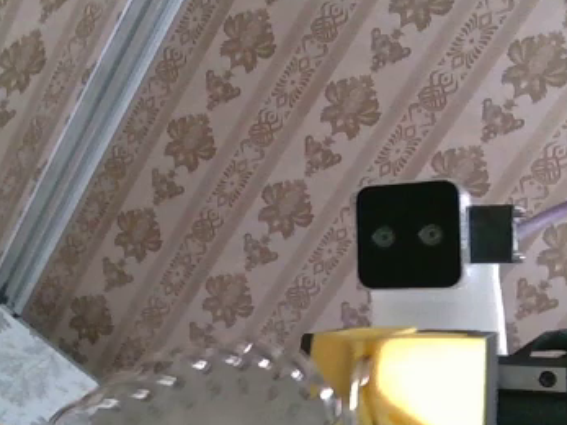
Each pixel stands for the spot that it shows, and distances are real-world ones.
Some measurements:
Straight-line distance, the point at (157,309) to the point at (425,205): 611 mm.
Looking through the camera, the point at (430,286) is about 239 mm away.
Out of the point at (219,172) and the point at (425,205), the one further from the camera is the point at (219,172).
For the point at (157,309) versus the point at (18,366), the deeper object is the point at (157,309).
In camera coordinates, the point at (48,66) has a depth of 680 mm.
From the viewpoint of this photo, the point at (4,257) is 815 mm away.
